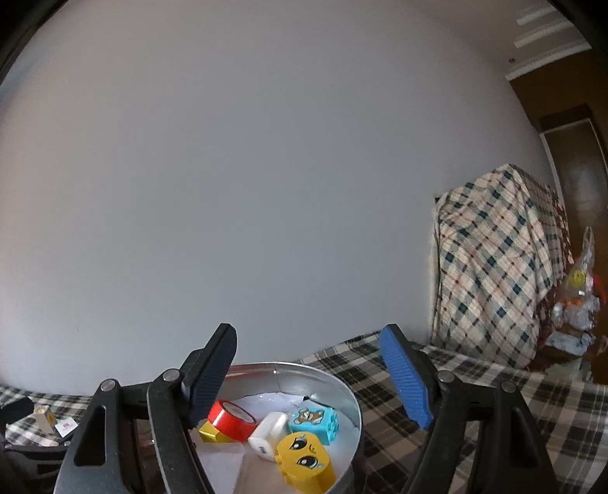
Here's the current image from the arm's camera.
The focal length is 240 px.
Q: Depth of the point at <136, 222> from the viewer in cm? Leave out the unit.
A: 34.5
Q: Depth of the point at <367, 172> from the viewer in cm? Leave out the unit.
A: 51.0
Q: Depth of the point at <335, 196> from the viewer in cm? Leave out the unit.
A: 47.7
